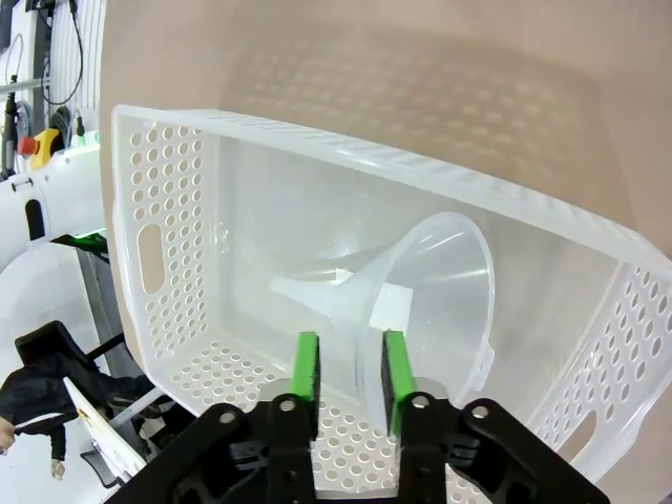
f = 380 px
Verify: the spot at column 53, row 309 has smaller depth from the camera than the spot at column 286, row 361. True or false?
false
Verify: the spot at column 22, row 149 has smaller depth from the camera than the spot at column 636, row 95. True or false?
false
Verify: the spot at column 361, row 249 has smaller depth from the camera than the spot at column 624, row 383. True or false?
false
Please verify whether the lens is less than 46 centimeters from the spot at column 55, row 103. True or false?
false
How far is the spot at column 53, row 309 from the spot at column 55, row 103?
Around 223.7 centimeters.
